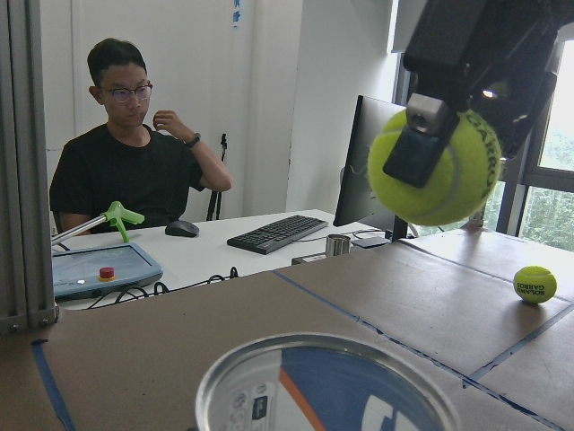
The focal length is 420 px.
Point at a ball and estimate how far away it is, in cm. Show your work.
Location: (534, 282)
Opposite edges: (534, 266), (534, 303)
Apparent span = 303 - 266 = 37 px
Physical span ≈ 6.3 cm
Distance = focal length × physical span / apparent span = 420 × 6.3 / 37 = 71.5 cm
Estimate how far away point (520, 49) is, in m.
0.270
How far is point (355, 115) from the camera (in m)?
0.934
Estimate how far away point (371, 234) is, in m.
1.427
